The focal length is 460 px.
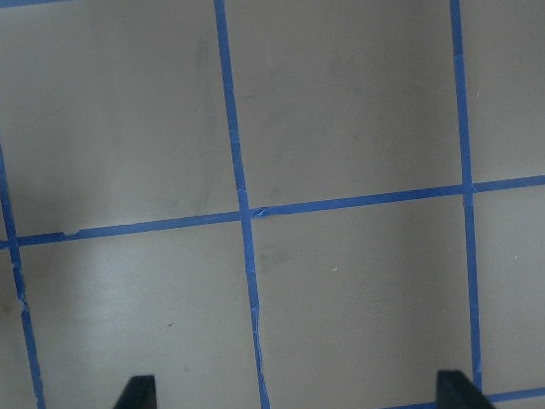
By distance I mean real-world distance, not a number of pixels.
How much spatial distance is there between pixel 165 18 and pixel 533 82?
0.38 m

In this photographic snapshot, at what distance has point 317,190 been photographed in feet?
1.58

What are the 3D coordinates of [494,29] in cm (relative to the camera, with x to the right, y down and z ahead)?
(22.5, -17.8, 47.7)

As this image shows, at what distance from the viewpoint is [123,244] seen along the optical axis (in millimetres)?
474

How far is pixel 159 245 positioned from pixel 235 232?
0.08m

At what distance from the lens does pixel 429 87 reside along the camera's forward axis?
1.571ft

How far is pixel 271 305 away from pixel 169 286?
0.11 metres

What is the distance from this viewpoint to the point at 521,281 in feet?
1.64

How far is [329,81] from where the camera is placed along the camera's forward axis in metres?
0.47

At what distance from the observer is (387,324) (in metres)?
0.50

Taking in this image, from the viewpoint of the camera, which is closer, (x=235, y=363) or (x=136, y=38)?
(x=136, y=38)

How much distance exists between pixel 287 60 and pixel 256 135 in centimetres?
8.0

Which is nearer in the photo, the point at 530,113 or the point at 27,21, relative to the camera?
the point at 27,21

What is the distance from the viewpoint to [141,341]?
0.48 m

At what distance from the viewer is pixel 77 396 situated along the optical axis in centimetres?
48.1

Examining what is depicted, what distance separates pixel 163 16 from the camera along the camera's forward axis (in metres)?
0.46

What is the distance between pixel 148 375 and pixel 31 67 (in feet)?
1.11

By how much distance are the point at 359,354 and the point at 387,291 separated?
0.245 ft

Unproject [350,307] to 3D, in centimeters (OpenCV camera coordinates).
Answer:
(8.4, 11.0, 49.3)

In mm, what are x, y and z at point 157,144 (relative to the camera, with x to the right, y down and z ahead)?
(-117, -62, 468)
